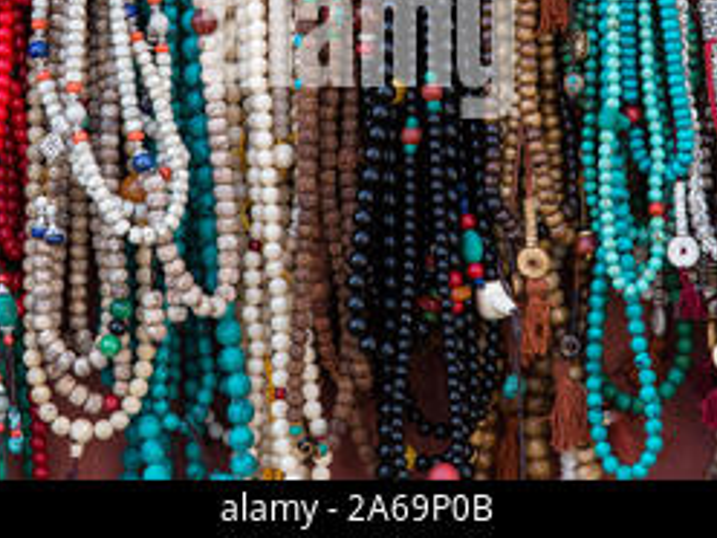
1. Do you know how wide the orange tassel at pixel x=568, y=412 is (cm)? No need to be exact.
~2 cm.
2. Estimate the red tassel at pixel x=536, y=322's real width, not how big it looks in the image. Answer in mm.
~12 mm.
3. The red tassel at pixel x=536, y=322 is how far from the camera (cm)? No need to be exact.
~96 cm.
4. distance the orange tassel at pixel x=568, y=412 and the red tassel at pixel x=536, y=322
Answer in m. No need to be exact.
~0.05 m.
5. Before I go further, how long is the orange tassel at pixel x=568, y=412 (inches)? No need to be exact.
~2 in.
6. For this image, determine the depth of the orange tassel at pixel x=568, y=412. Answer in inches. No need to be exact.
~38 in.
